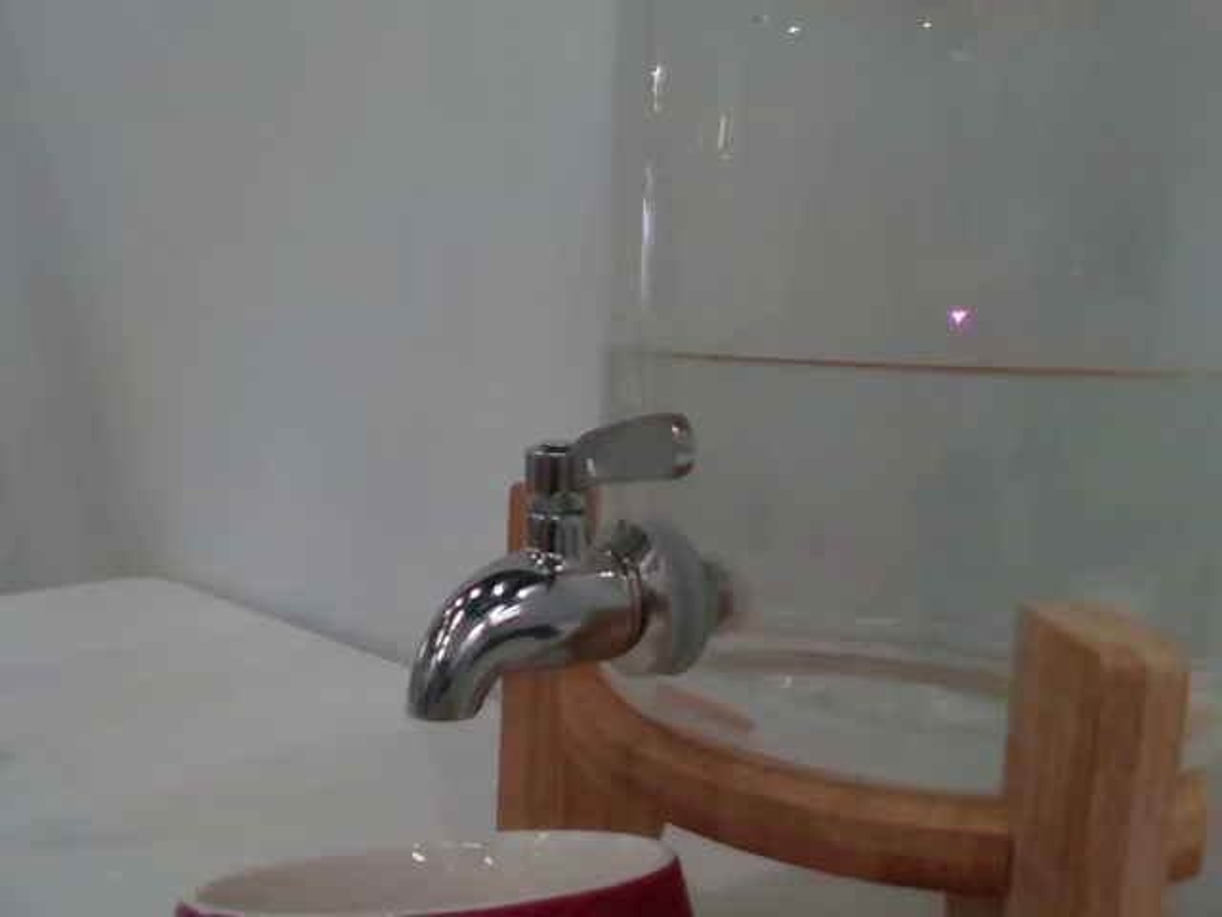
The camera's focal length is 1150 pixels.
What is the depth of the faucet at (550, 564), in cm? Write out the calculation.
Actual size: about 4.3 cm
Opposite edges: (526, 453), (572, 664)
Apparent size = sqrt((572 - 526)^2 + (664 - 453)^2) = 216 px
Depth = focal length * actual size / apparent size = 1150 * 4.3 / 216 = 22.9 cm
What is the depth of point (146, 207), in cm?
74.7
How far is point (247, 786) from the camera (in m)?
0.45
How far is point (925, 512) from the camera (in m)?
0.24
